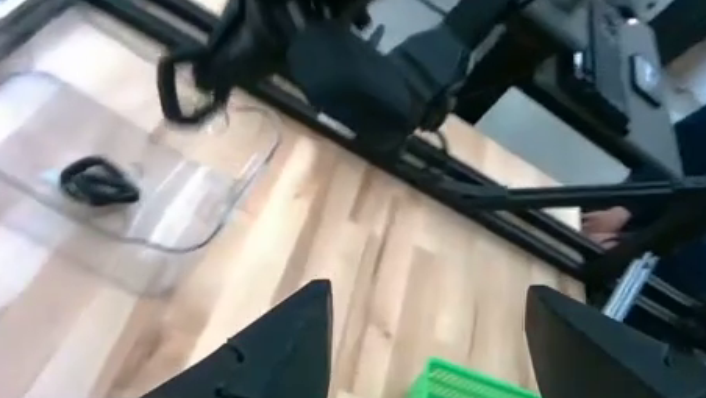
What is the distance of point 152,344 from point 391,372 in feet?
0.721

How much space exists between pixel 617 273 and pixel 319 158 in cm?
43.5

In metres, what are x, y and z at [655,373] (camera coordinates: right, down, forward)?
(0.040, 0.023, 0.064)

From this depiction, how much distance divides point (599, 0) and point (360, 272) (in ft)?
3.123

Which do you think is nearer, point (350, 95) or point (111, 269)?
point (350, 95)

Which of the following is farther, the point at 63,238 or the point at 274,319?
the point at 63,238

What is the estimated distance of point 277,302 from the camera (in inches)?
18.88

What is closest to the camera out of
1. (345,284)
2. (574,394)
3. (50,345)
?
(574,394)

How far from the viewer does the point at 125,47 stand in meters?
0.564

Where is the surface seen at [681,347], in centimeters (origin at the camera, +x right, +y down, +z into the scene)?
(51.9, 23.4, 74.9)

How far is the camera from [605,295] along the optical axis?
2.222ft

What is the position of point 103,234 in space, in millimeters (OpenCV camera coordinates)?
(-211, 31, 444)

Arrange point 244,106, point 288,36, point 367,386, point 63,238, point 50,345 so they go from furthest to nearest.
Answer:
1. point 244,106
2. point 367,386
3. point 63,238
4. point 50,345
5. point 288,36

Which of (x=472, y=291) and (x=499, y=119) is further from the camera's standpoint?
(x=499, y=119)

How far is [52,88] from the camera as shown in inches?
19.61

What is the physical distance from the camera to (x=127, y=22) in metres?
0.575

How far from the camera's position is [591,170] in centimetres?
91.4

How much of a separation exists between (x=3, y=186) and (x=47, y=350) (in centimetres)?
14.4

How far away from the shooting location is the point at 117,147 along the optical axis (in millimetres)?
495

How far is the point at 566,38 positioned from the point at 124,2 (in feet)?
2.111

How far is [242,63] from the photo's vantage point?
0.961 feet

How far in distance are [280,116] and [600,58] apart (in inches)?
25.50

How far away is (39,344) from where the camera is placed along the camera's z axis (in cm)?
37.9
